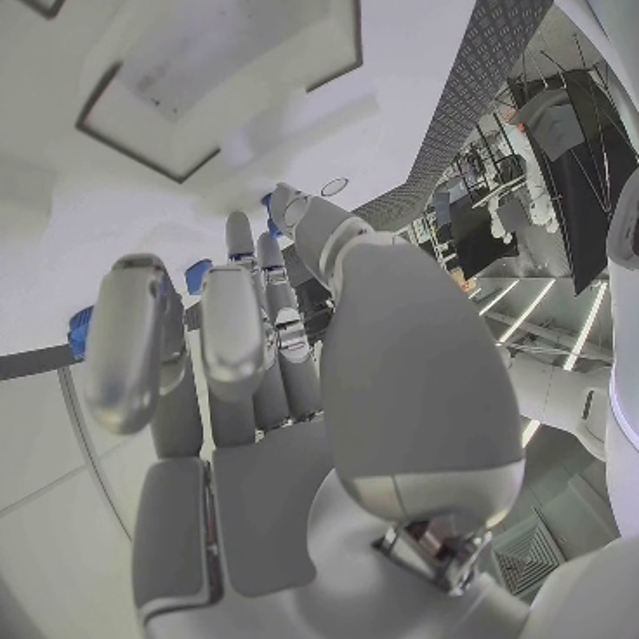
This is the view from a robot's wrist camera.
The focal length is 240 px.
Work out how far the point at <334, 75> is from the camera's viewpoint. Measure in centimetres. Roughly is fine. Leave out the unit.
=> 5
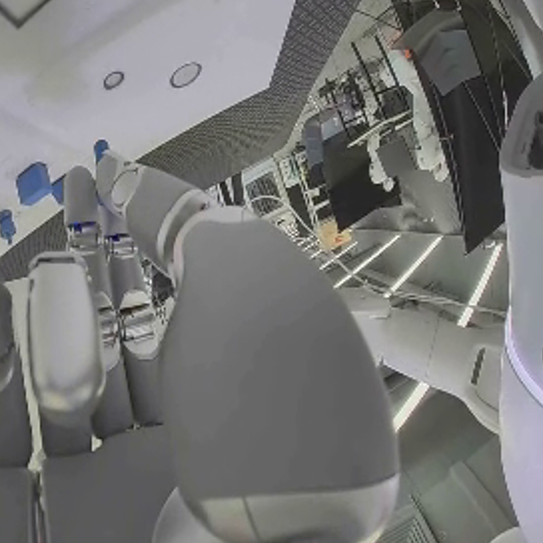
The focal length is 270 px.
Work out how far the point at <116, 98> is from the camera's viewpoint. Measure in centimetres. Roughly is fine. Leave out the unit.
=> 13
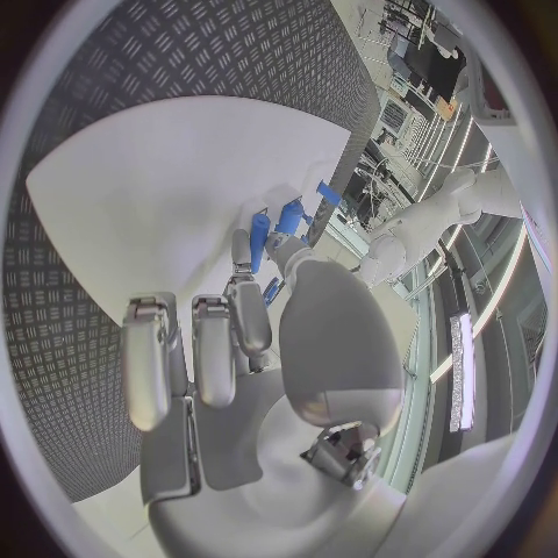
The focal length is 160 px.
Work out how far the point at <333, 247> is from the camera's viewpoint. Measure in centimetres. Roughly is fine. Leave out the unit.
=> 115
